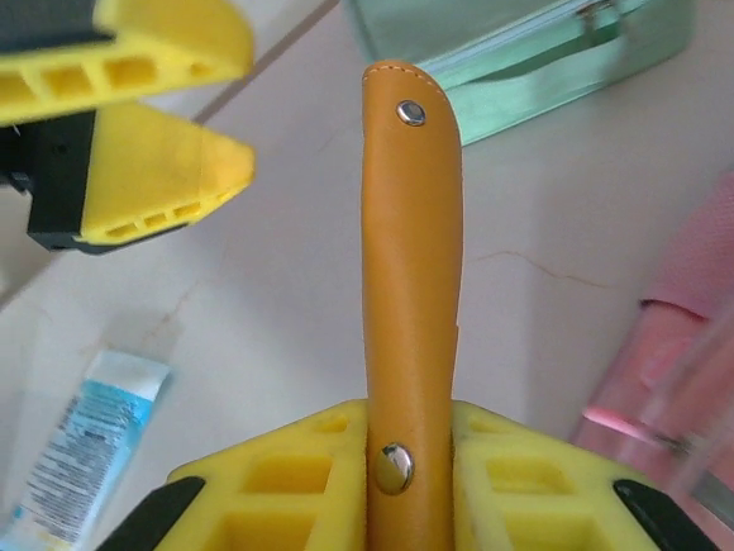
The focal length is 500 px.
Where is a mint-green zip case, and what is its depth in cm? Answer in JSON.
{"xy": [522, 28], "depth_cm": 32.9}
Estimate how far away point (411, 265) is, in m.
0.085
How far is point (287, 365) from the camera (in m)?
0.359
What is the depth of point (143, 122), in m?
0.183
